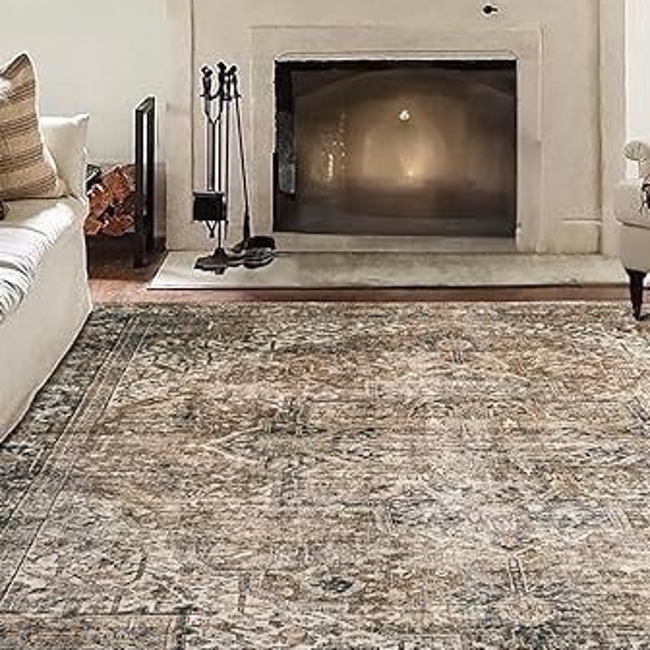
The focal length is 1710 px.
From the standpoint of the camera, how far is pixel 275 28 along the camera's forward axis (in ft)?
22.8

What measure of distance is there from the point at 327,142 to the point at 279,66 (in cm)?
37

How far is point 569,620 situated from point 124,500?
3.83ft

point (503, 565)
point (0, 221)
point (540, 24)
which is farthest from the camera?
point (540, 24)

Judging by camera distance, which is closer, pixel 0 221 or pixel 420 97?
pixel 0 221

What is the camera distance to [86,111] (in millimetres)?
7387

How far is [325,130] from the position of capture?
23.4ft

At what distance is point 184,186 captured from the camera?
7057mm

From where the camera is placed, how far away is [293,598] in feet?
10.9

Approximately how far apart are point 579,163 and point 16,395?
10.4ft

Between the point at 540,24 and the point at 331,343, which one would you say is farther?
the point at 540,24

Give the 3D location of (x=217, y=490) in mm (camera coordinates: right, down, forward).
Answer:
(-246, 379, 3981)

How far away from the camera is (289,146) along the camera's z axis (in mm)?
7093

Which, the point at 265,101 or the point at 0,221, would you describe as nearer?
the point at 0,221

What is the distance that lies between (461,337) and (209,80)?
1916 mm

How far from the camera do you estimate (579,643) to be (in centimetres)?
309

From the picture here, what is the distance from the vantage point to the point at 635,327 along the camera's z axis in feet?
18.5

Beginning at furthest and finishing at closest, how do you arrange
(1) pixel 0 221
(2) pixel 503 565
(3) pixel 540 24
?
(3) pixel 540 24 → (1) pixel 0 221 → (2) pixel 503 565

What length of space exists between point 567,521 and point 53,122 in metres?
2.54

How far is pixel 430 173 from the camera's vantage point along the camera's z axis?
7134mm

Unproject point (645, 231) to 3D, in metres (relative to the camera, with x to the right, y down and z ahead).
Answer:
(1.07, -0.31, 5.68)

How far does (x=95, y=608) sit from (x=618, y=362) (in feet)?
7.67

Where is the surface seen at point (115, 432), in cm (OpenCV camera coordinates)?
(-54, 28, 447)
